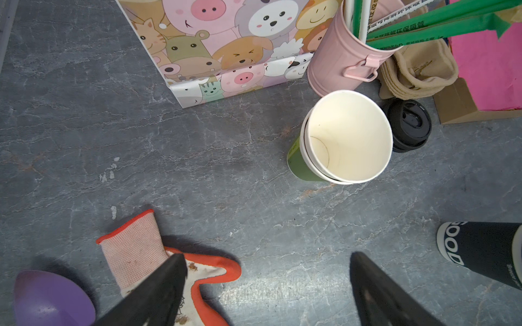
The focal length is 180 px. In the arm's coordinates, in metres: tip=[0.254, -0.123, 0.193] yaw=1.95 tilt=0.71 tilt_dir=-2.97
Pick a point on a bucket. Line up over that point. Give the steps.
Bucket: pixel (345, 63)
Going straight down, the gripper lands at: (242, 226)
Error right in the image ≈ 0.130 m
Error up in the image ≈ 0.201 m
Image right, in the arm's axes = (cos(yaw), sin(yaw)) = (cos(1.95), sin(1.95)) = (-0.370, 0.929)
Image up, in the arm's axes = (-sin(yaw), cos(yaw)) = (-0.929, -0.370)
Move = error right × image right + error up × image up = 0.130 × (-0.370, 0.929) + 0.201 × (-0.929, -0.370) = (-0.235, 0.046) m
New position = tip + move = (0.254, -0.123) + (-0.235, 0.046) = (0.019, -0.077) m
Length of the move = √((-0.235)² + 0.046²) = 0.239 m
Lined up before the move (within 0.02 m)? 0.239 ≥ 0.02, so no
